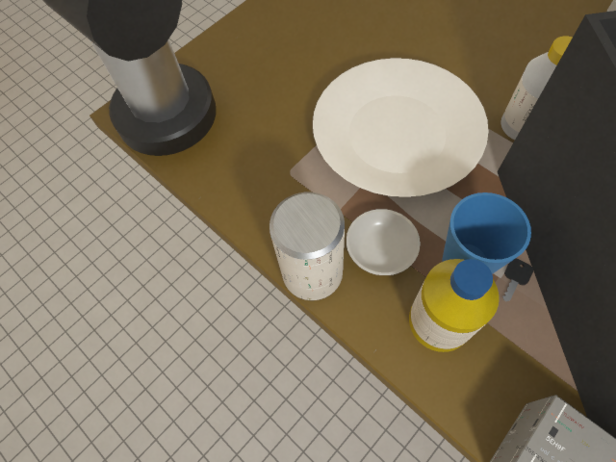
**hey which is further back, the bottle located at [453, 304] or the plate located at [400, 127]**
It would be the plate.

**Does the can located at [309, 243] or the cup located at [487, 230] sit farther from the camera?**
That's the cup.

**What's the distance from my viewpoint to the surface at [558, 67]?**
I'd say 40.7 centimetres.

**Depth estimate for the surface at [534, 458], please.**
Maybe 36.6 centimetres.

